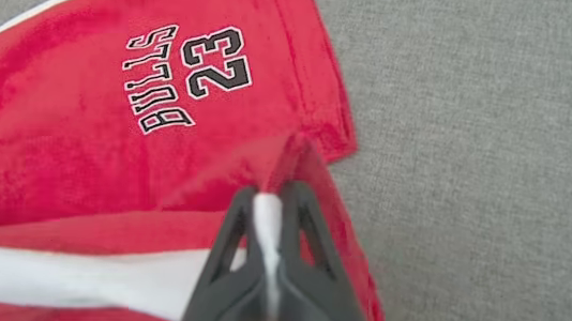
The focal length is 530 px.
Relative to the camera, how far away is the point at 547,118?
0.217m

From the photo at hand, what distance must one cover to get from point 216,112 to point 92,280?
0.120 meters

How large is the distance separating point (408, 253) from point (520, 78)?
87 mm

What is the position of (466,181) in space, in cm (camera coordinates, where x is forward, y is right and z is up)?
(21.6, 7.2, -0.8)

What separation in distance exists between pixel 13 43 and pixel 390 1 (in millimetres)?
196

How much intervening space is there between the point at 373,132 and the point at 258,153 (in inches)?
1.99

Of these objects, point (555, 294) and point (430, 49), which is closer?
point (555, 294)

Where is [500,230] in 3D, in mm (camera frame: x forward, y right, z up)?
(208, 83, -27)

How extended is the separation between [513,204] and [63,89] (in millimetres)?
217

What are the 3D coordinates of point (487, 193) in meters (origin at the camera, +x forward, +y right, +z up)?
(0.213, 0.080, -0.013)

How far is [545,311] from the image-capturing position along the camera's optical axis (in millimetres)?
196

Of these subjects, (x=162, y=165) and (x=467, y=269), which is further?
(x=162, y=165)

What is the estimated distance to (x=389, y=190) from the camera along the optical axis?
0.221 meters

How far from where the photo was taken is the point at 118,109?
0.257 metres

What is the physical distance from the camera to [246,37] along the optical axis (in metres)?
0.256

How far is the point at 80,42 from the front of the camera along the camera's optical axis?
10.84 inches

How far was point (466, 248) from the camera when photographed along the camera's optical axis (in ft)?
0.683

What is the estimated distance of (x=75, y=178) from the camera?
0.250 meters

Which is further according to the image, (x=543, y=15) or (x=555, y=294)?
(x=543, y=15)

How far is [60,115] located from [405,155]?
169 millimetres

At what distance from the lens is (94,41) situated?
27.4 centimetres
